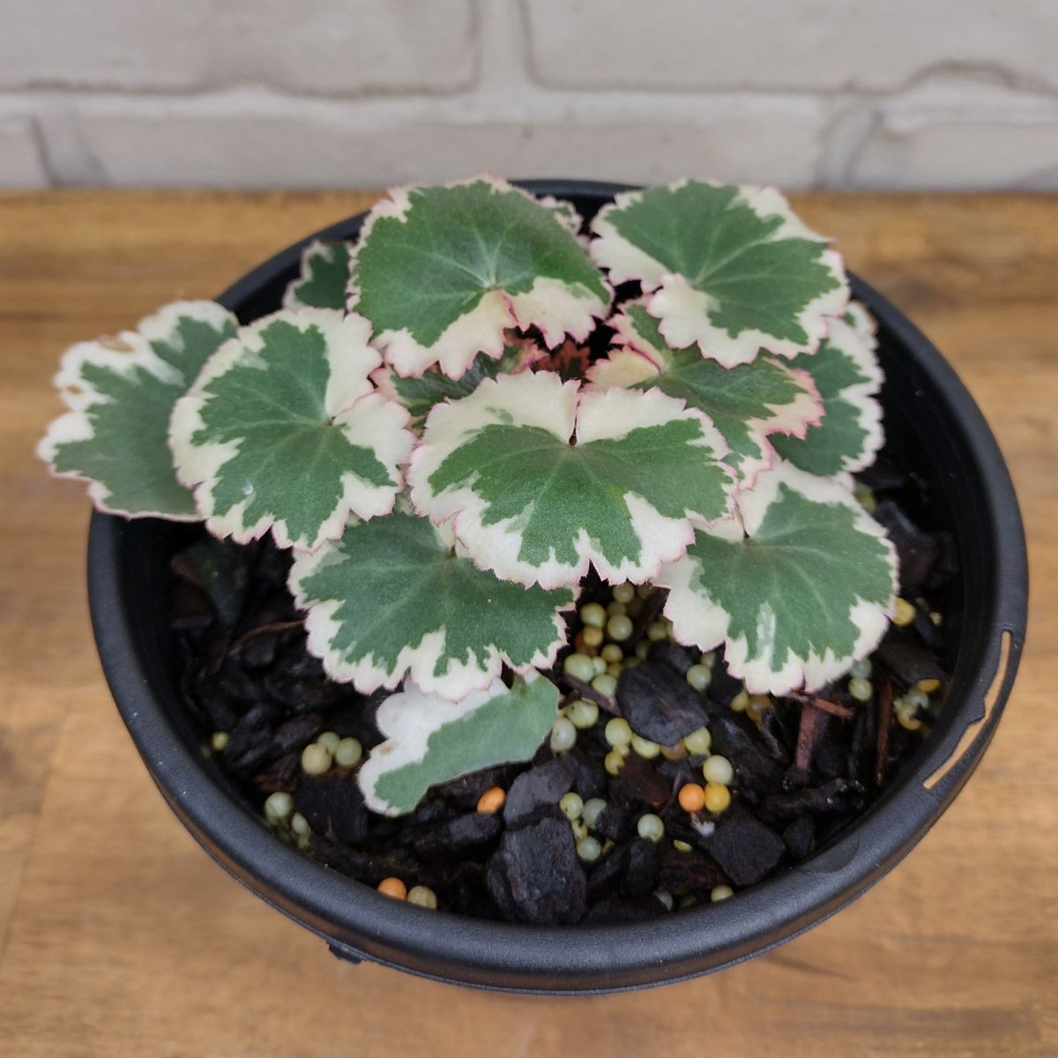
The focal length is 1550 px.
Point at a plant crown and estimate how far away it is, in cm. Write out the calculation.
Pixel: (522, 449)
Endpoints: (39, 449), (877, 449)
Size in the image = 877 - 39 = 838 px
Physical size ≈ 15.0 cm
Distance from the camera = focal length * physical size / size in the image = 1550 * 15.0 / 838 = 27.7 cm
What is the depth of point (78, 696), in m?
0.35
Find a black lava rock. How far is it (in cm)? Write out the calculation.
Pixel: (539, 875)
Endpoints: (525, 826), (551, 925)
Size in the image = sqrt((551 - 525)^2 + (925 - 826)^2) = 102 px
Physical size ≈ 1.8 cm
Distance from the camera = focal length * physical size / size in the image = 1550 * 1.8 / 102 = 27.4 cm
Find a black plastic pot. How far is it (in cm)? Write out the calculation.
Pixel: (654, 942)
Endpoints: (165, 797), (1022, 625)
Size in the image = sqrt((1022 - 165)^2 + (797 - 625)^2) = 874 px
Physical size ≈ 14.9 cm
Distance from the camera = focal length * physical size / size in the image = 1550 * 14.9 / 874 = 26.4 cm
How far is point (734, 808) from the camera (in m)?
0.29
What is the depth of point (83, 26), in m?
0.39
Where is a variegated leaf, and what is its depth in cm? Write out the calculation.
Pixel: (570, 480)
Endpoints: (408, 470), (729, 486)
Size in the image = sqrt((729 - 408)^2 + (486 - 470)^2) = 321 px
Physical size ≈ 5.3 cm
Distance from the camera = focal length * physical size / size in the image = 1550 * 5.3 / 321 = 25.6 cm
